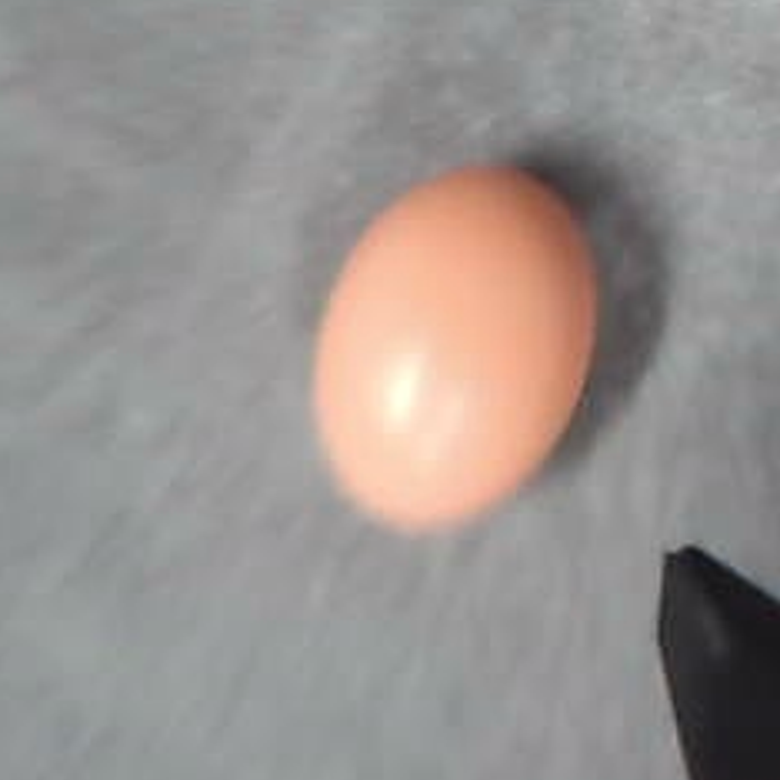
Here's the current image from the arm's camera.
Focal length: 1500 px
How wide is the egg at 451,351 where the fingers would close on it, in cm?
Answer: Around 4.4 cm.
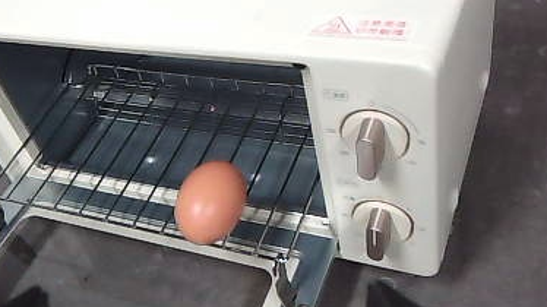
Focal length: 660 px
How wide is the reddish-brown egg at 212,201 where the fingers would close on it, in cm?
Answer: Around 4.3 cm.
